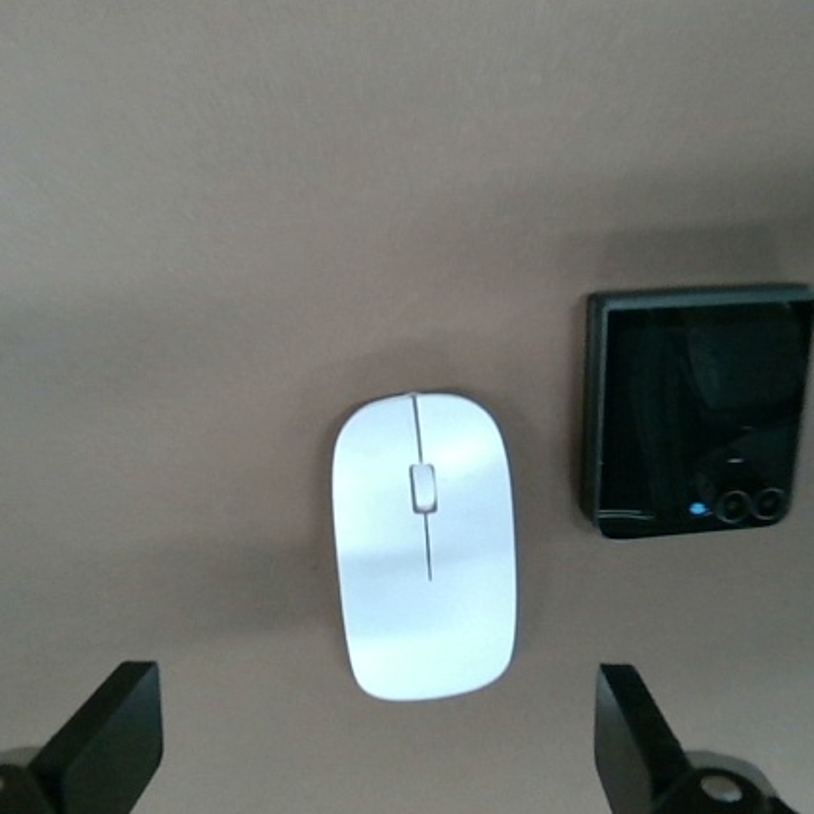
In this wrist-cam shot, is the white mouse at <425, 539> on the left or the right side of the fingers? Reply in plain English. To center on the white mouse at <425, 539>, the arm must translate right.
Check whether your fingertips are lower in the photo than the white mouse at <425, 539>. Yes.
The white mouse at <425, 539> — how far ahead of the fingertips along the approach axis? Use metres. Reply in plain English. The approach-axis offset between the TCP and the white mouse at <425, 539> is 0.073m.
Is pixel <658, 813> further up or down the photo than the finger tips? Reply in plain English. In the photo, pixel <658, 813> appears further down.
